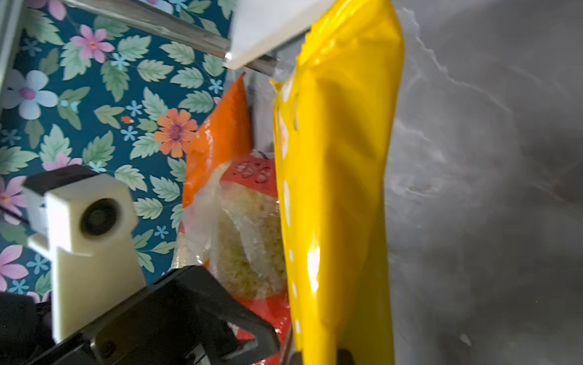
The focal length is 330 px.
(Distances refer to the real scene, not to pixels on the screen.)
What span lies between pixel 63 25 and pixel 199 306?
0.72m

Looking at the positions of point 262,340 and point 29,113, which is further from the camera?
point 29,113

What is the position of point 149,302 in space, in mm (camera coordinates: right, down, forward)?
(-83, 67, 205)

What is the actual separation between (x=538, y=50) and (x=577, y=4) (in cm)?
2.1

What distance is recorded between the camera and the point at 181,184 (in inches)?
31.49

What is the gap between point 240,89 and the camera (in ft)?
1.74

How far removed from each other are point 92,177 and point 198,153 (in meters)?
0.38

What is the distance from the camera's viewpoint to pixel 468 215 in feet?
0.54

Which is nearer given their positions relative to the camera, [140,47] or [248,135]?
[248,135]

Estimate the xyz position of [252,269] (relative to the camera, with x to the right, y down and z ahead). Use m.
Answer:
(-0.036, 0.079, 0.327)

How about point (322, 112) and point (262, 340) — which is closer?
point (322, 112)

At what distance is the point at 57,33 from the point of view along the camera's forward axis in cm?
68.2

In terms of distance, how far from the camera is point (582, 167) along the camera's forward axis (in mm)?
123

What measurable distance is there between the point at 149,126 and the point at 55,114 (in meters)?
0.17

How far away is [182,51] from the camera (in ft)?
2.56

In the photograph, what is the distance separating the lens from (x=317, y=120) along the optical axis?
0.08 metres

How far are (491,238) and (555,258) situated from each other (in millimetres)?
28

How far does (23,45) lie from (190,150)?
38.4 cm

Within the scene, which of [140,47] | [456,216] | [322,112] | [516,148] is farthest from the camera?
[140,47]

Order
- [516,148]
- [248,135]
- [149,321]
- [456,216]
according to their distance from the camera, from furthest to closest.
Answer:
1. [248,135]
2. [149,321]
3. [456,216]
4. [516,148]

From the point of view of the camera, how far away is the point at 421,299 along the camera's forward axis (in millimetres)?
183

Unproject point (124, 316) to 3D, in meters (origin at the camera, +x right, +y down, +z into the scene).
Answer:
(-0.092, 0.070, 0.193)

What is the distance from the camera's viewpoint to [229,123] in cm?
50.0
